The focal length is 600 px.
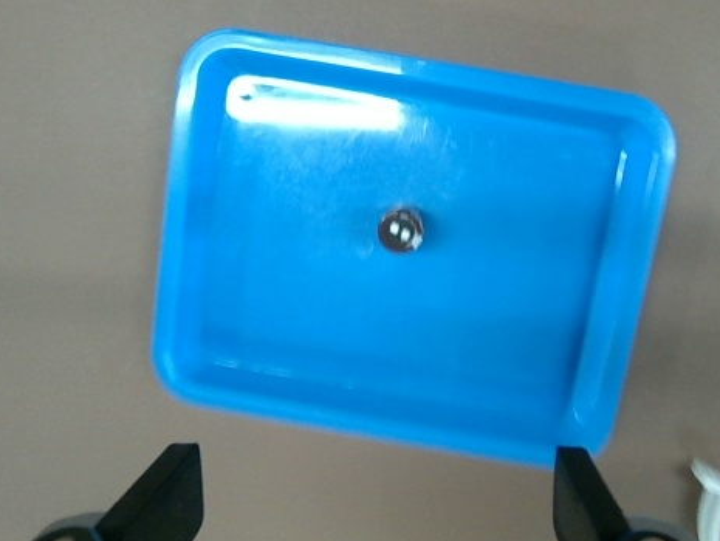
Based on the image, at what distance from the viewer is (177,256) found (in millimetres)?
431

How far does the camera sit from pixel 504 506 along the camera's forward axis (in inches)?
18.40

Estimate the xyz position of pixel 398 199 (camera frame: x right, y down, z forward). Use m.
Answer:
(0.028, -0.052, 0.432)

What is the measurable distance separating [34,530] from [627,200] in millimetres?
536

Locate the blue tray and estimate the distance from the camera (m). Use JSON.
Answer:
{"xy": [612, 338], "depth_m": 0.406}

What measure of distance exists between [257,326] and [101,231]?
136 millimetres

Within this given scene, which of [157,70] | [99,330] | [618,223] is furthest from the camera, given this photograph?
[99,330]

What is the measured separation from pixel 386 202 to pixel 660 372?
0.241 metres

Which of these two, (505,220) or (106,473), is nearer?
(505,220)

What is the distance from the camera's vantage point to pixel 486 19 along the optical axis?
1.314 feet

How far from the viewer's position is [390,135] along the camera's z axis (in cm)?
42.3

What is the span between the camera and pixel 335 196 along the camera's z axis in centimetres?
43.7

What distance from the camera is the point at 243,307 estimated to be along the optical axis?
0.462 metres

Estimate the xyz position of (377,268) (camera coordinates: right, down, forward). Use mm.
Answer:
(13, -1, 443)

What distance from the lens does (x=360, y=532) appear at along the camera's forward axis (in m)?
0.487

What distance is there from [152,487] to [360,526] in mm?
391

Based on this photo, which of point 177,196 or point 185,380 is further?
point 185,380

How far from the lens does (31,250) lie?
0.476 meters
